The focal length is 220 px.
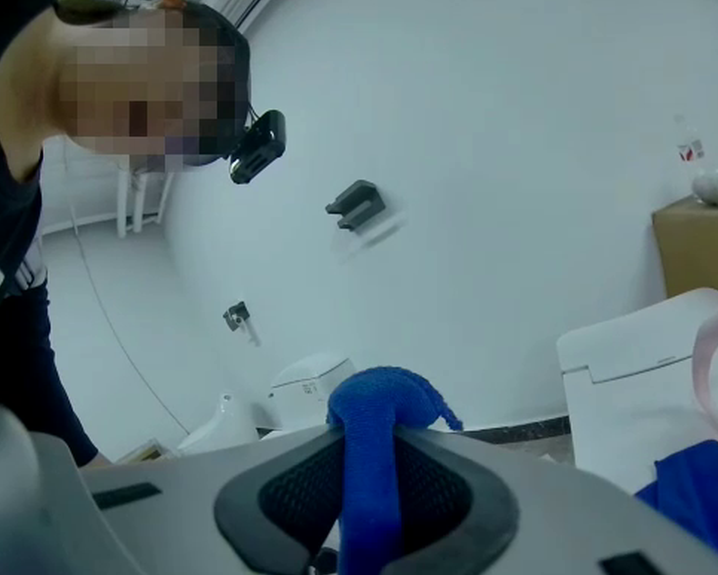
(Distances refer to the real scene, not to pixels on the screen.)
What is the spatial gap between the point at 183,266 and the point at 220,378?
1196 millimetres

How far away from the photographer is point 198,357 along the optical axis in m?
1.993

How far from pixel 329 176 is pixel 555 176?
0.752 meters

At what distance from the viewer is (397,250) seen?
76.4cm

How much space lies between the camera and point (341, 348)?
3.327ft

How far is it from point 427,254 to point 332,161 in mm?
513

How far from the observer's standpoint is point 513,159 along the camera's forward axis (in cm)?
50.6

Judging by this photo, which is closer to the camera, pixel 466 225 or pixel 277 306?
pixel 466 225

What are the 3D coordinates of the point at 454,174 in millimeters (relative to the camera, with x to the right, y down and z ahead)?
(275, -341, 609)

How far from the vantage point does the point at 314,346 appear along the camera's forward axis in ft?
3.667

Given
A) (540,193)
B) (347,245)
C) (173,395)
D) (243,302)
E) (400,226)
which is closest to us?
(540,193)

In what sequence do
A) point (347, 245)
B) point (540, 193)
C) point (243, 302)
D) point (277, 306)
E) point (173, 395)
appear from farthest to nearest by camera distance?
point (173, 395), point (243, 302), point (277, 306), point (347, 245), point (540, 193)

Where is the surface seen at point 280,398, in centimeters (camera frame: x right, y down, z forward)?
(-33.7, 45.9, 85.0)

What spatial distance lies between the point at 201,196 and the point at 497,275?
1917 millimetres

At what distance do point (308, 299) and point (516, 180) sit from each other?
0.931 m

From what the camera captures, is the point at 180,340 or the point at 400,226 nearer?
the point at 400,226

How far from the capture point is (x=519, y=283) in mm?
567

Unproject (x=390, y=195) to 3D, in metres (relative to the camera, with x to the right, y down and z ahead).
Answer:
(0.101, -0.311, 0.735)

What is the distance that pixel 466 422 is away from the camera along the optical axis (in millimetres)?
746

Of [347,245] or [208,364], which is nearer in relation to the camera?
[347,245]

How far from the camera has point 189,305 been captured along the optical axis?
209.3 cm

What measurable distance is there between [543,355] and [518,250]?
34.2 cm

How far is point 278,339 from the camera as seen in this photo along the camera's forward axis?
50.48 inches
